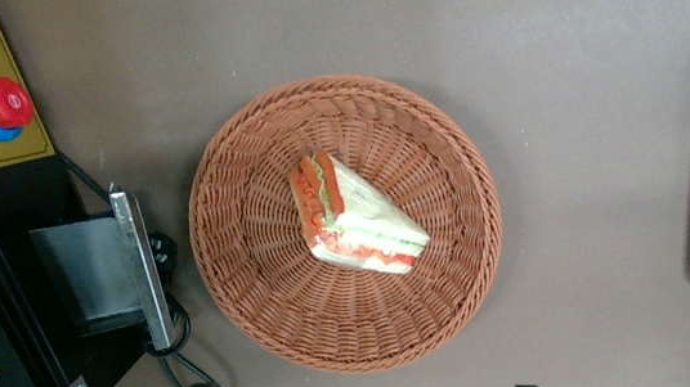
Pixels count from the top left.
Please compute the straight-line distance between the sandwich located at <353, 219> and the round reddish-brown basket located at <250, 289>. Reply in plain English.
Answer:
Around 0.187 meters, point to point.
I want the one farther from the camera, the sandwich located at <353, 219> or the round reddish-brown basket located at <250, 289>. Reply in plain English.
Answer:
The round reddish-brown basket is the more distant one.
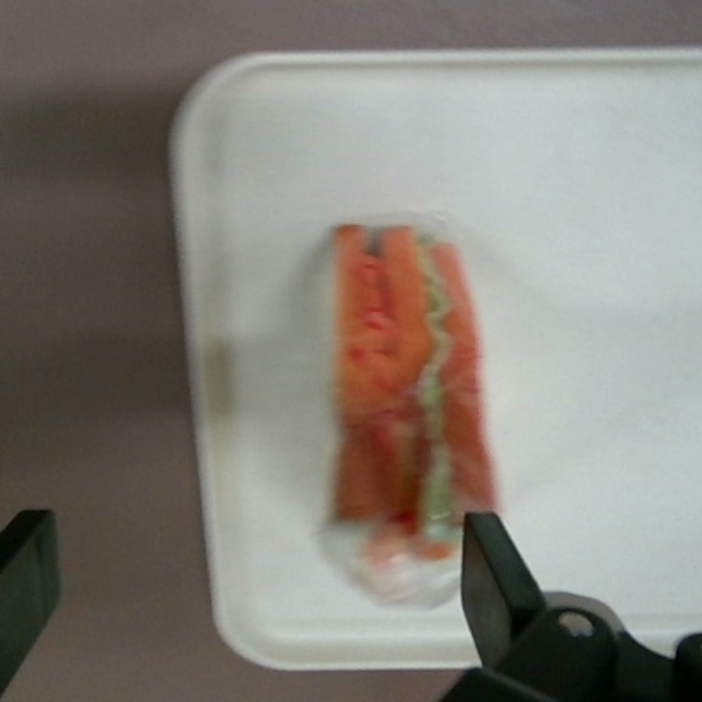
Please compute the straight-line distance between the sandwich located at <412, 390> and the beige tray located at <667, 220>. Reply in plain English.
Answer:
Around 0.130 meters, point to point.
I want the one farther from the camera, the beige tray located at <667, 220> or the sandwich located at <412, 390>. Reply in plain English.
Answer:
The beige tray is the more distant one.
